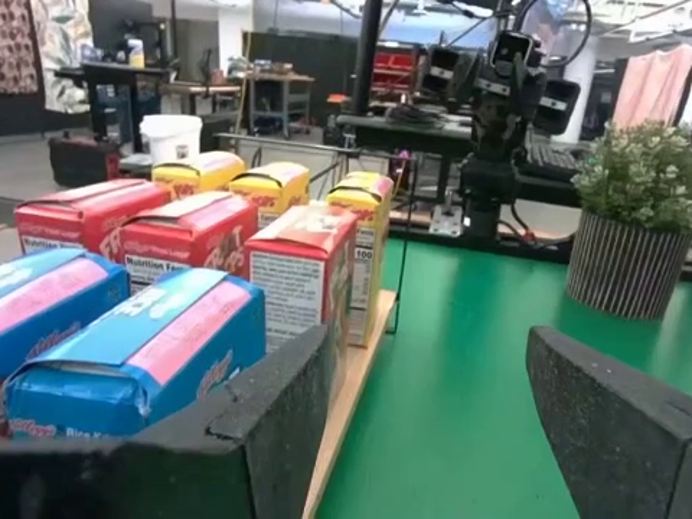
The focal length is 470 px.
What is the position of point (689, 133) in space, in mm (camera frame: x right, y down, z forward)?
(389, -143, 492)

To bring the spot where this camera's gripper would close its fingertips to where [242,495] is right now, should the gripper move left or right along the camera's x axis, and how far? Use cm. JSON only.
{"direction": "left", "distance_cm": 3.3}

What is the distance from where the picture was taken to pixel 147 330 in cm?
13.7

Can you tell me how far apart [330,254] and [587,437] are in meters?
0.162

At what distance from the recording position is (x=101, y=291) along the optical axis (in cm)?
18.0

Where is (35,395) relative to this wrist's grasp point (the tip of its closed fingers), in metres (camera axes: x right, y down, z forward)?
(-0.097, 0.014, 0.014)

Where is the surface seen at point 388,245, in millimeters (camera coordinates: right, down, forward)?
(68, -21, 731)

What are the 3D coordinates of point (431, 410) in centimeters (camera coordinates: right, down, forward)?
(7.0, 12.2, 37.1)

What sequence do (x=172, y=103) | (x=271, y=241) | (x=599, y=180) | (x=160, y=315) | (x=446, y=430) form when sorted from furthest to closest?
(x=172, y=103) → (x=599, y=180) → (x=446, y=430) → (x=271, y=241) → (x=160, y=315)

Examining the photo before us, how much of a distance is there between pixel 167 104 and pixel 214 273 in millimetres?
5531

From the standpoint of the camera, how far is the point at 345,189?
0.334 meters

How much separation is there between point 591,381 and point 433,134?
1.117 m

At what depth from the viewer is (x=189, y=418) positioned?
0.066 meters

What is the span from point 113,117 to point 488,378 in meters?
4.600

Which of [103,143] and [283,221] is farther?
[103,143]

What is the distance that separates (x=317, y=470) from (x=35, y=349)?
0.154 meters

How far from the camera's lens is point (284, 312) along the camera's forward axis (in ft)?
0.781

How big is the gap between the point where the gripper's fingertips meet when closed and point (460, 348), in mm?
376

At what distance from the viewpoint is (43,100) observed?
5.755m

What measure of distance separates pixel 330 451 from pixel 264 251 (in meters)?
0.123

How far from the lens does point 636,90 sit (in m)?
4.700

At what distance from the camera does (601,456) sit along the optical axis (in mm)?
72

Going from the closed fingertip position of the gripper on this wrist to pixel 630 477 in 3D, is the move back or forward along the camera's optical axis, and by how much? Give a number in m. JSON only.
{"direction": "back", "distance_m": 0.043}

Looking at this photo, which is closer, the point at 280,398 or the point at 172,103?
the point at 280,398

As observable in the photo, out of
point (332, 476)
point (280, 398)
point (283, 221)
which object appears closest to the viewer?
point (280, 398)

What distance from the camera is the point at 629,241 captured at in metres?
0.520

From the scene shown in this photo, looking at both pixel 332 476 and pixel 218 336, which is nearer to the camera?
pixel 218 336
